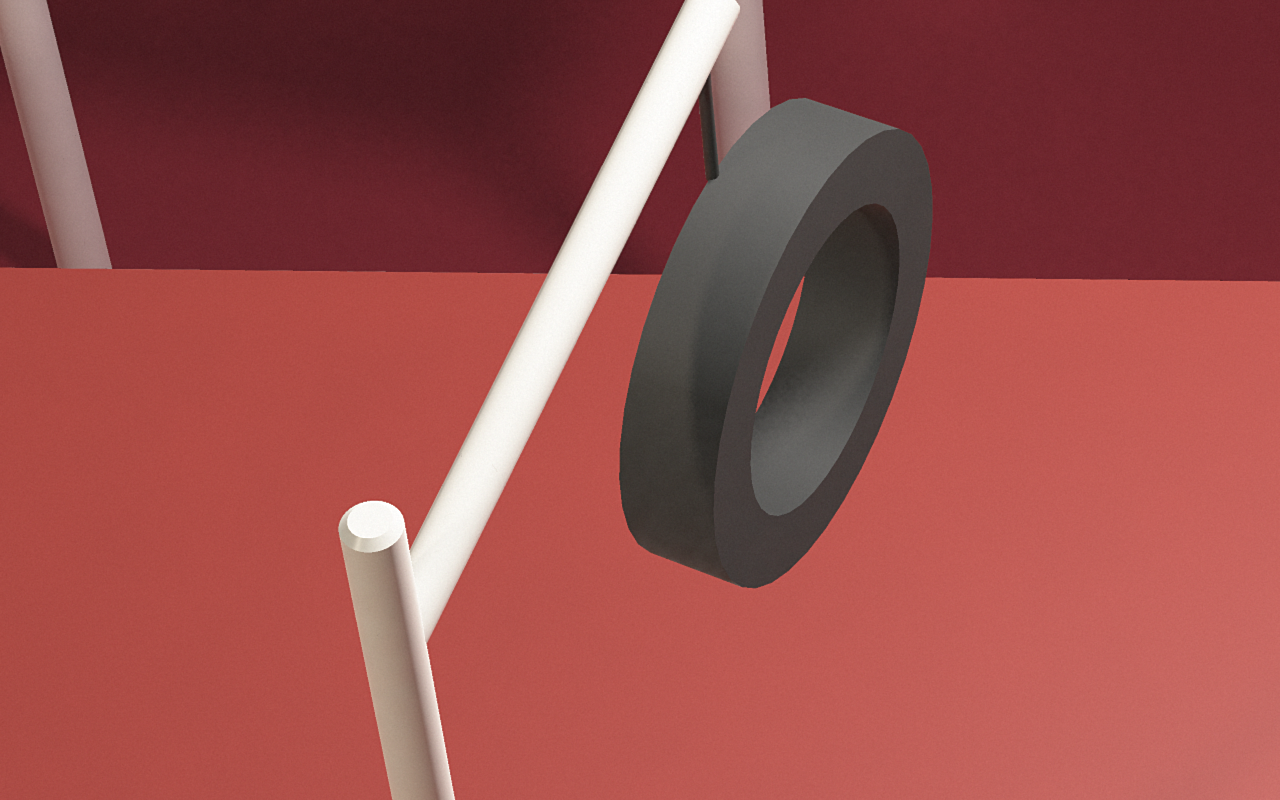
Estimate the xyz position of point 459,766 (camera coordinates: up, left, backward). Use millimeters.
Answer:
(-103, 51, -1233)

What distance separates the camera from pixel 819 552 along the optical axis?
1273 millimetres

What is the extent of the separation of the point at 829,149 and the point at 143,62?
1546mm

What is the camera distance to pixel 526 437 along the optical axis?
36.04 inches

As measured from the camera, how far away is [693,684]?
1.25 meters

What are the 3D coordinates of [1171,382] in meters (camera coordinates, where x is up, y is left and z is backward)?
(0.005, -0.158, -1.305)

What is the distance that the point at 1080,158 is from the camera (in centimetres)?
238.7

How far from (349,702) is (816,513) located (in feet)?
0.81

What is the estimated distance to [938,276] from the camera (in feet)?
7.67

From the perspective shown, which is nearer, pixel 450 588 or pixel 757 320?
pixel 450 588

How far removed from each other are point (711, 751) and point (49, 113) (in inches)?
43.47

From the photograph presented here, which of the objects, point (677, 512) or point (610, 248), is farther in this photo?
point (677, 512)

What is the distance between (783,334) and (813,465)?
287 millimetres

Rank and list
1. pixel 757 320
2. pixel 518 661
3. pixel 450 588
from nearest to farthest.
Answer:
pixel 450 588 < pixel 757 320 < pixel 518 661

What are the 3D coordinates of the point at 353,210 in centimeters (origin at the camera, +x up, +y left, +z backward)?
(10.4, 15.6, -240.2)

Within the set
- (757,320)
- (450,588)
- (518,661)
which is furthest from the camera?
(518,661)

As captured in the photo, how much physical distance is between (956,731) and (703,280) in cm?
29.5

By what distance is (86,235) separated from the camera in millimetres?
2329

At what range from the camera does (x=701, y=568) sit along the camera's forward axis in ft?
3.31

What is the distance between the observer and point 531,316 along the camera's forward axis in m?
0.92

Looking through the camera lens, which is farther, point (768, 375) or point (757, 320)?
point (768, 375)

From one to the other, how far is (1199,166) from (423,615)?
1526 millimetres

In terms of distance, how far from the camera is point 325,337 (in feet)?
4.40
